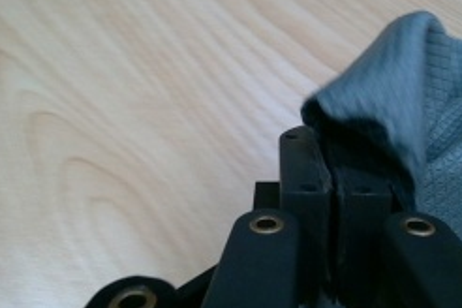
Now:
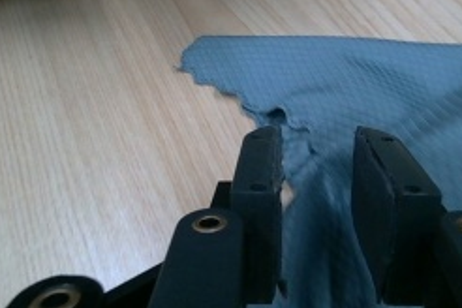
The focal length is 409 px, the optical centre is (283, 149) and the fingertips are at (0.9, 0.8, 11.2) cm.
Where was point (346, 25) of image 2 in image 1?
[111, 24]
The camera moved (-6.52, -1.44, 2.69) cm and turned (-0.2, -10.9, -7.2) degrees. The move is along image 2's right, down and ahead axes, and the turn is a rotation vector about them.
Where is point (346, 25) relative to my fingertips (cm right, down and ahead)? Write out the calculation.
Same point in image 1: (111, 24)
Lens distortion: small
Corrected for the turn = (111, 24) rotated by (0.2, 10.9, 7.2) degrees = (212, 15)
Disparity in x = 212 − 346 = -134 px
Pixels from centre = 212 − 283 = -71 px
Depth = (focal length × move right − pixels from centre × move ahead) ÷ disparity = (409 × (-6.52) − (-71) × 2.69) ÷ (-134) = (-2666.68 − (-190.99)) ÷ (-134) = -2475.69 ÷ (-134) = 18.5 cm
Right of the camera = (x − centre x) × depth ÷ focal length = (346 − 283) × 18.5 ÷ 409 = 2.8 cm
Down from the camera = (y − centre y) × depth ÷ focal length = (25 − 149) × 18.5 ÷ 409 = -5.6 cm
From the fingertips = (right, down, depth) − fingertips = (2.8, -5.6, 18.5) − (0.9, 0.8, 11.2) = (1.9, -6.4, 7.3) cm
Between the fingers? no
